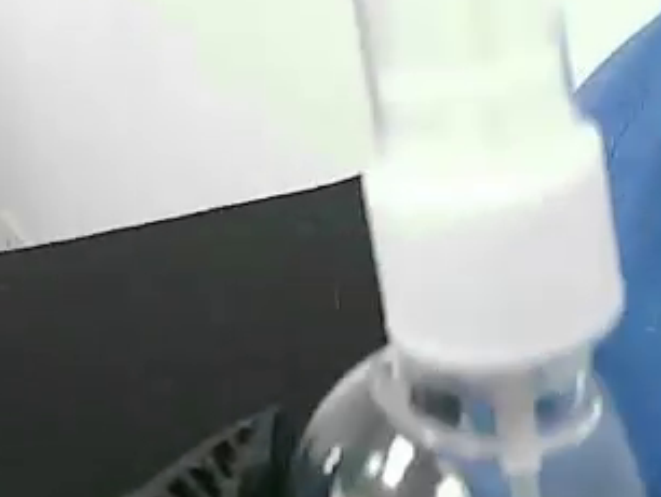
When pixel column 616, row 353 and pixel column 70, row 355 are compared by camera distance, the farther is pixel column 70, row 355.
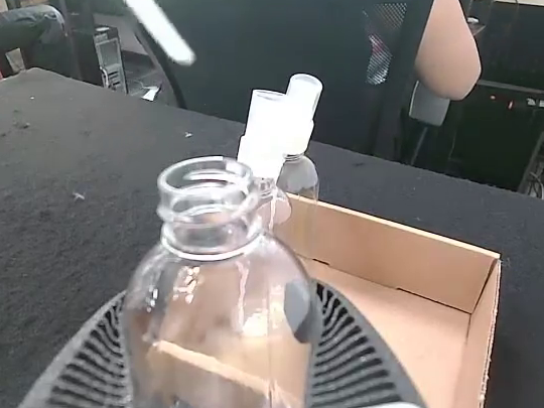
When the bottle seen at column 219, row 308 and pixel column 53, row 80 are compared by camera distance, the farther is pixel column 53, row 80.
